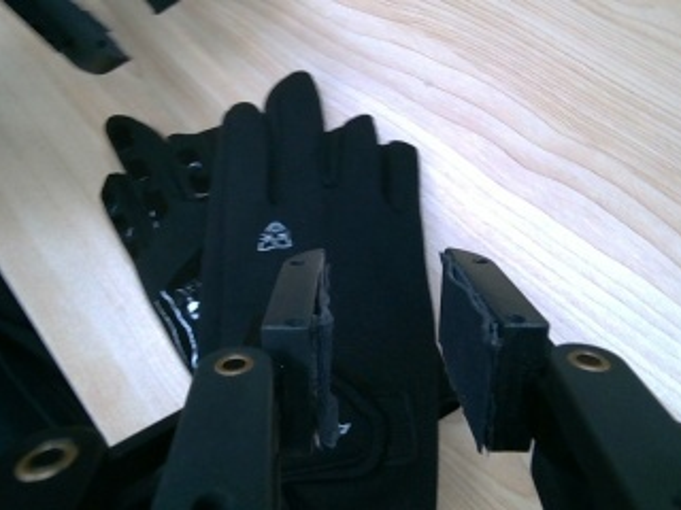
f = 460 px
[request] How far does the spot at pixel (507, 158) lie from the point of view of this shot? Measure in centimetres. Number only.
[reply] 22.9
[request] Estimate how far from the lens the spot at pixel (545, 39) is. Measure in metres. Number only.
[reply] 0.255
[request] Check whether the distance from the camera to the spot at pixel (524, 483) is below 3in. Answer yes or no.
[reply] no
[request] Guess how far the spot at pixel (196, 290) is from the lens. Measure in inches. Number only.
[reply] 8.2
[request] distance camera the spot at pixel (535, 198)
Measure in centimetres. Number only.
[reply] 21.9
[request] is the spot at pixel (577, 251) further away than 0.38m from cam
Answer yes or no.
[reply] no
